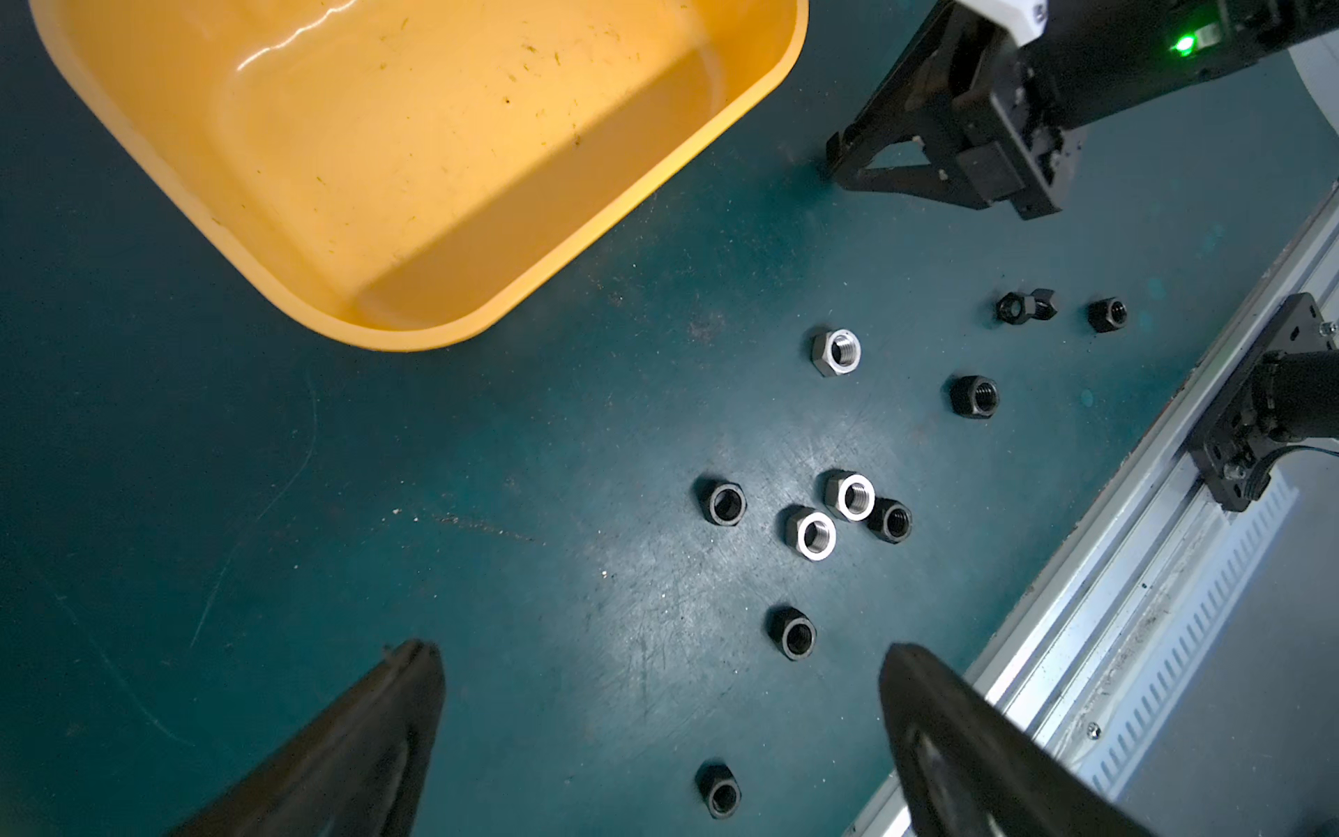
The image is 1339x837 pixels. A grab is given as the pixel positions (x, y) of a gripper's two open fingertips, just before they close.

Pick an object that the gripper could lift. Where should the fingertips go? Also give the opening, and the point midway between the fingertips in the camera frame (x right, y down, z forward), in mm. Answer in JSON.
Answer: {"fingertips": [[965, 359], [972, 437]], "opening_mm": 46, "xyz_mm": [194, -4, 295]}

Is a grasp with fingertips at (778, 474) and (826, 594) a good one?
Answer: Yes

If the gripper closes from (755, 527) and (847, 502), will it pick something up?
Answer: No

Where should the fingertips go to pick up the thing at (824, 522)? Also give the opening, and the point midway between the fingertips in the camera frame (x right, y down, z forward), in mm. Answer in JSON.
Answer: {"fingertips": [[803, 570], [808, 493]], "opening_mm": 39, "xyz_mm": [80, 66, 259]}

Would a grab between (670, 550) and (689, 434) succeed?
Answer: No

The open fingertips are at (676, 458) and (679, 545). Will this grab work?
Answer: No

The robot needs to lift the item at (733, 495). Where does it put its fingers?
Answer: [[706, 545], [731, 460]]

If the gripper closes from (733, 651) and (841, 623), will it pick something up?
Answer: Yes

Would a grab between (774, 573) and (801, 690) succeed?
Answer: Yes

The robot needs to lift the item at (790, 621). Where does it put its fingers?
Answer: [[767, 670], [809, 593]]

